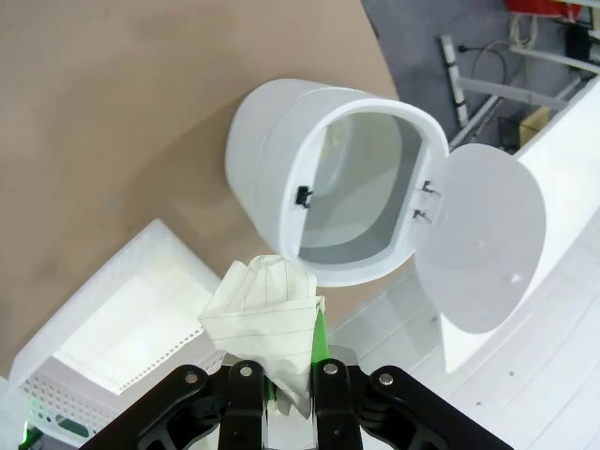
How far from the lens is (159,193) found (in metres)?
0.289

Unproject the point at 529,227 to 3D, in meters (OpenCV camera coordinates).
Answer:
(0.122, -0.003, 0.155)

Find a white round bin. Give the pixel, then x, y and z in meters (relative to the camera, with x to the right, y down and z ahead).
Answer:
(272, 159), at (-0.018, -0.044, 0.203)

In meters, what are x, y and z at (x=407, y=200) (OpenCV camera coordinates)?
(0.081, -0.024, 0.251)

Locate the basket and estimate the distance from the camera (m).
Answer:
[55, 376], 0.317 m

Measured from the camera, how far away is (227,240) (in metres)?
0.343

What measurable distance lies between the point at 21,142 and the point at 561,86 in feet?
9.880

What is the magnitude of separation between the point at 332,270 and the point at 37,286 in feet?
0.952

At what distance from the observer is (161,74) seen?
0.242 m

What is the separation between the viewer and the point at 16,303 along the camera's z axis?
26.1cm

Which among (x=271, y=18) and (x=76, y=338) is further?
(x=76, y=338)

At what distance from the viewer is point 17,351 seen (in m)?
0.279

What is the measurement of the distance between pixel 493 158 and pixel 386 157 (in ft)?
0.365

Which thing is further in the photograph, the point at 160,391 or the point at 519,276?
the point at 519,276

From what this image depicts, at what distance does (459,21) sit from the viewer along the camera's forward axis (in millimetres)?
1317

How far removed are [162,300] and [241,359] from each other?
251 millimetres

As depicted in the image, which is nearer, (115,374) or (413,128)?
(413,128)

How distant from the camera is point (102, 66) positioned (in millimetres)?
216

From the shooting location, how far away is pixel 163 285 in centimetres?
32.4
